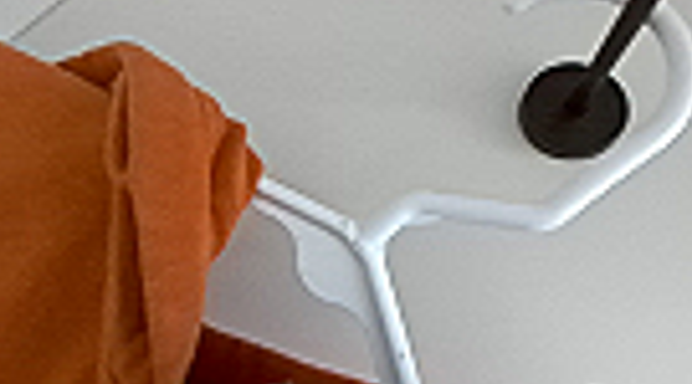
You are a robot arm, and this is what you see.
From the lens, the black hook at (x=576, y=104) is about 8.6 inches away.
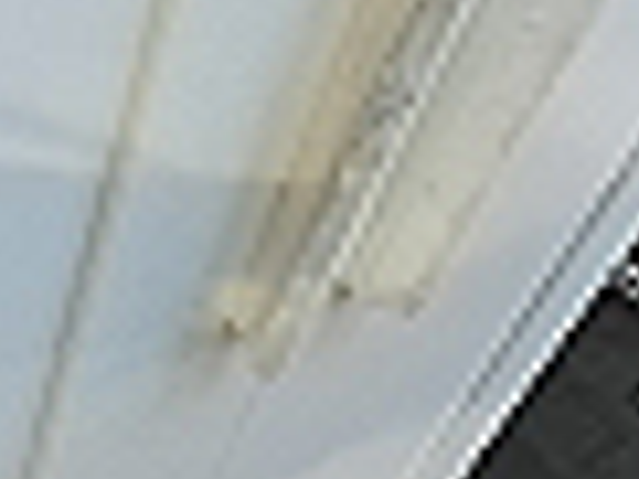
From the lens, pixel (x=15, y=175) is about 9.3 inches away.
